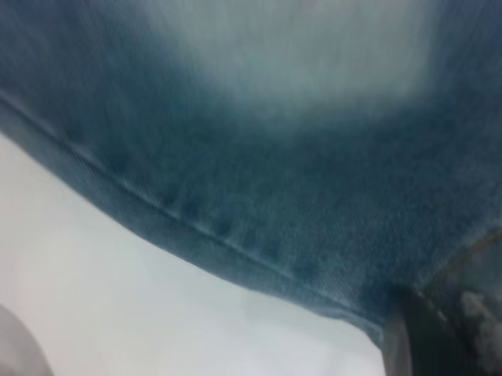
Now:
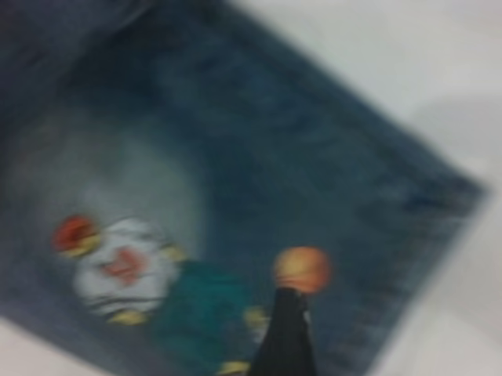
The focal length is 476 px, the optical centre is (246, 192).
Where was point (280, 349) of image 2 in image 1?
on the gripper
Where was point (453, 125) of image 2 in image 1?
out of view
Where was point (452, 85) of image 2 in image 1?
out of view
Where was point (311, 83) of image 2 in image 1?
out of view
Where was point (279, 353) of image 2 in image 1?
on the gripper
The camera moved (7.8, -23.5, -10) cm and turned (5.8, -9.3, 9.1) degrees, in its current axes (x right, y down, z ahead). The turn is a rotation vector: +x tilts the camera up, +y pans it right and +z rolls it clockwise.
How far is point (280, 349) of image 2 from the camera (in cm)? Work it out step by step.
Match in image 1: it moves with the camera, so can't triangulate
Estimated depth: about 9.4 cm
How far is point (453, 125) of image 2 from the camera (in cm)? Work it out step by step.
Match in image 1: out of view, so can't triangulate
Estimated depth: about 26.9 cm
